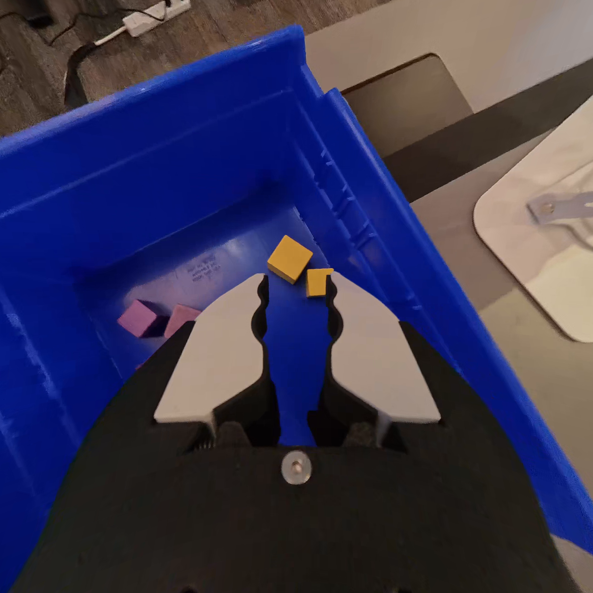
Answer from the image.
<question>Out of point column 470, row 240 and point column 170, row 45, which one is the farther away?</question>
<answer>Point column 170, row 45</answer>
<question>Can you measure point column 170, row 45 to point column 63, row 356 (centimetres)?</question>
<answer>Approx. 136 cm</answer>
<question>Give me the range from the camera to point column 286, row 4. Give it in centimetres.</question>
<answer>Approx. 104 cm</answer>
<question>Note to self: check how much farther point column 323, row 40 is from the camera than point column 63, row 356. Give it in centimetres.</question>
<answer>Approx. 8 cm</answer>
<question>Let me know whether point column 160, row 50 is farther from the camera than 40 cm. Return a boolean.</question>
<answer>True</answer>
<question>At what distance from the camera does point column 432, row 295 appear (centimetres)?</question>
<answer>Approx. 12 cm</answer>
<question>Point column 470, row 240 from point column 323, row 40, distance (centimetres)?</question>
<answer>Approx. 23 cm</answer>
